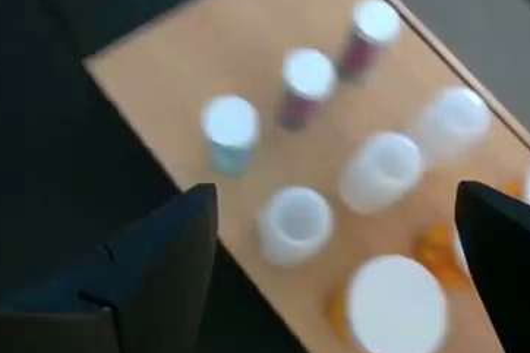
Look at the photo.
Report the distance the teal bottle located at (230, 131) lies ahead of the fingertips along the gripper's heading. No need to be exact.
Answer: 12 cm more.
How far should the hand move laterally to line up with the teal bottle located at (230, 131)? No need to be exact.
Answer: 5 cm to the left to line up with the teal bottle located at (230, 131).
